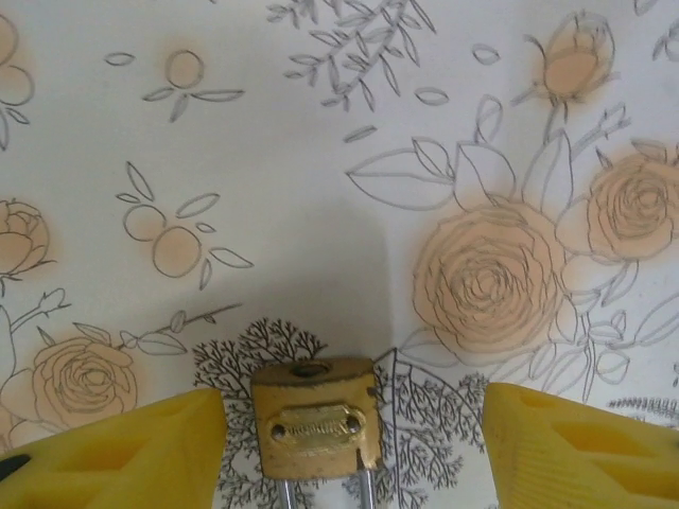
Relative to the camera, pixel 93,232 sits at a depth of 3.9 inches.
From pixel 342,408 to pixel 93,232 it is 2.9 inches.
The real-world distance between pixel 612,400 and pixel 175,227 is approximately 4.9 inches.
